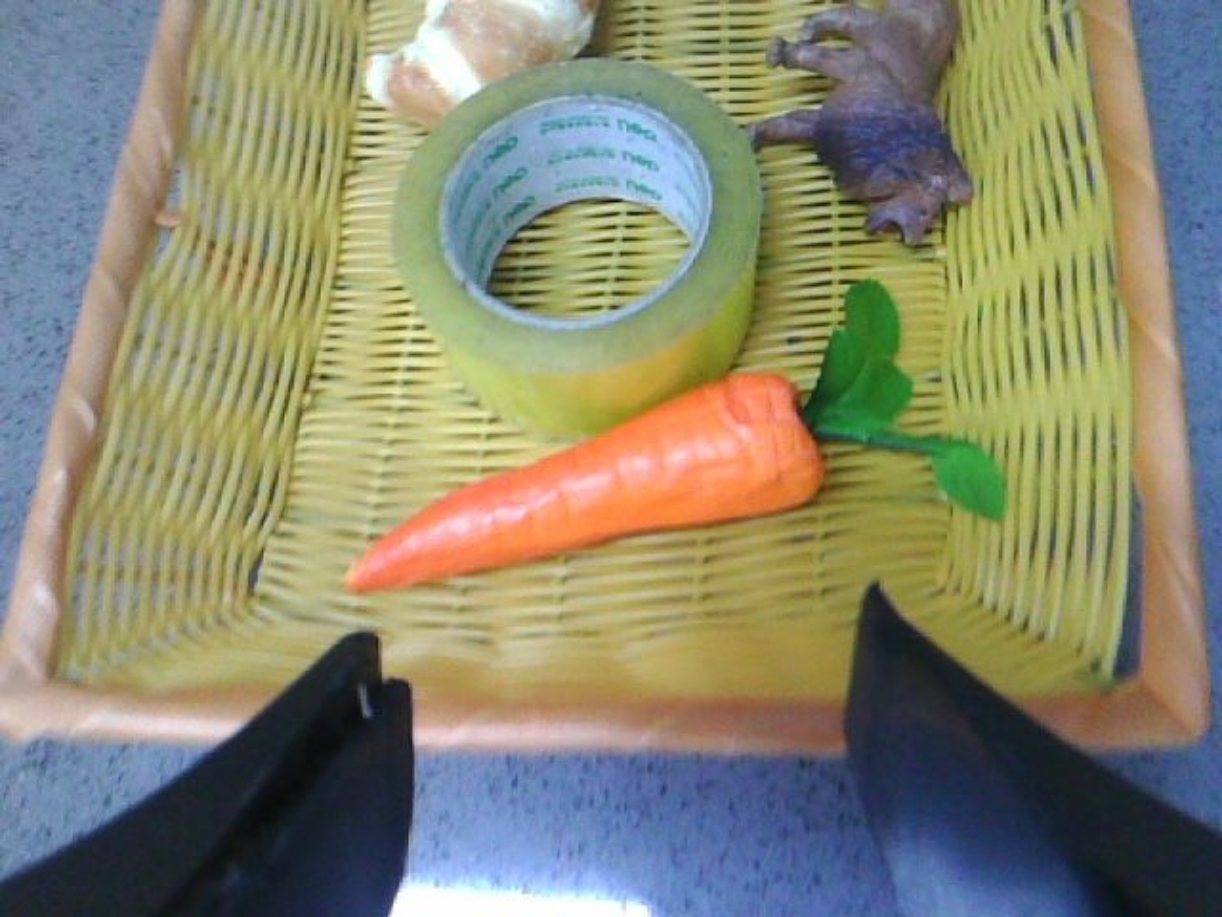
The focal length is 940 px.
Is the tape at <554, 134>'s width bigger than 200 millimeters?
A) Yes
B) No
B
